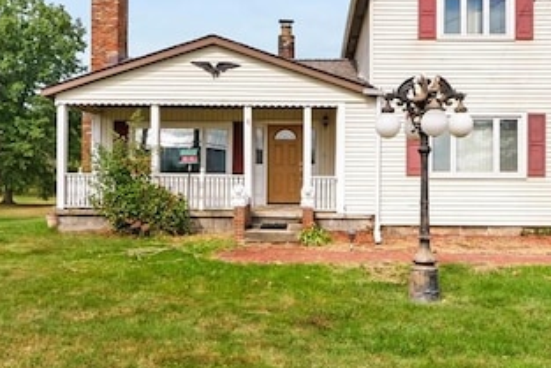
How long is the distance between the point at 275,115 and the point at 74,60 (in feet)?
86.0

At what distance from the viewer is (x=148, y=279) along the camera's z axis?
8.56 meters

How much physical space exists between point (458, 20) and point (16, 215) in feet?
59.1

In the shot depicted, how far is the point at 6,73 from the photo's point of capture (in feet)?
115

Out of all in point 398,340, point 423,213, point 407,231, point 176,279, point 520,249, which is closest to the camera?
point 398,340

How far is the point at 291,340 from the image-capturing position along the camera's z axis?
572 centimetres

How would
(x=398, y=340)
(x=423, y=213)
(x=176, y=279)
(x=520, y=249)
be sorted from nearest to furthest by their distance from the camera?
1. (x=398, y=340)
2. (x=423, y=213)
3. (x=176, y=279)
4. (x=520, y=249)

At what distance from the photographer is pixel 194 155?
14974 mm

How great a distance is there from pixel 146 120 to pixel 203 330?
30.7 feet

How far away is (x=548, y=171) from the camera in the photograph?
43.1 ft

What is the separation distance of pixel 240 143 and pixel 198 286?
7413mm

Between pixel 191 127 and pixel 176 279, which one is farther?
pixel 191 127

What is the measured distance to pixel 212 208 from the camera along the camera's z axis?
13626 mm

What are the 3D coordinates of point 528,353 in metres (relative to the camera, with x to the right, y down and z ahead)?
(2.16, 1.42, 5.31)

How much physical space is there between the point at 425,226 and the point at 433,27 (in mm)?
7293

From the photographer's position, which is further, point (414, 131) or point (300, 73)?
point (300, 73)

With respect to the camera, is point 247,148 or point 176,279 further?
point 247,148

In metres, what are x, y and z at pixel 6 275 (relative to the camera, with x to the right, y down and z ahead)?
(-3.67, 1.21, 8.94)

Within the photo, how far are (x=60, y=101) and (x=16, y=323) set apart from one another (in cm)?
781

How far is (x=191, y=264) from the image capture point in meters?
9.51

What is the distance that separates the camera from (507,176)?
13.2 metres

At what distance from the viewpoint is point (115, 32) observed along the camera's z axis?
52.7 ft

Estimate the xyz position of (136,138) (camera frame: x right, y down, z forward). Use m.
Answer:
(-3.30, -1.14, 14.93)
